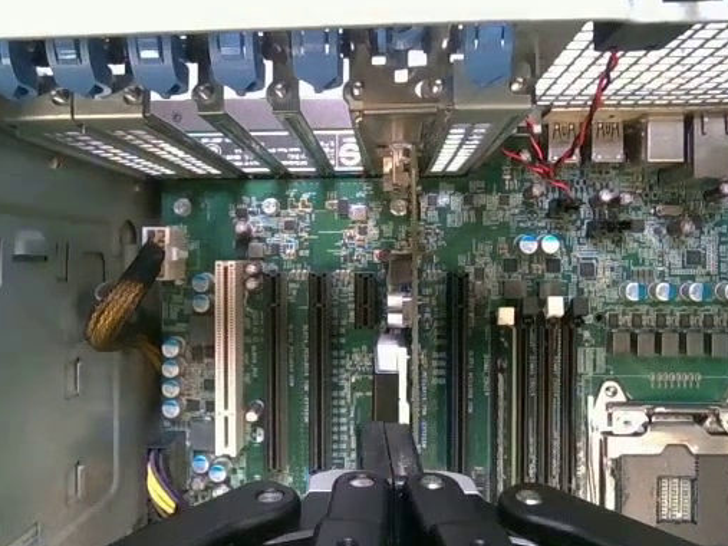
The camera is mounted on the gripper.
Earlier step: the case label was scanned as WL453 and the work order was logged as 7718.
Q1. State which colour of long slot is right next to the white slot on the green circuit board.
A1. A black slot is right next to the white slot.

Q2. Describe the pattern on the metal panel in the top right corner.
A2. A grid of small openings

Q3. Is pixel 521,203 or pixel 88,226 the nearer one?
A3. It looks like pixel 88,226 is nearer.

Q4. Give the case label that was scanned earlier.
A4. The case label was scanned as WL453.

Q5. At what distance from the camera does the point seen at 392,352 appear?
A5. Close to 19.6 cm.

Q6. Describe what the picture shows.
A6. A black gripper reaches over a green computer motherboard inside an open metal case, with slots, cables and blue clips in view.

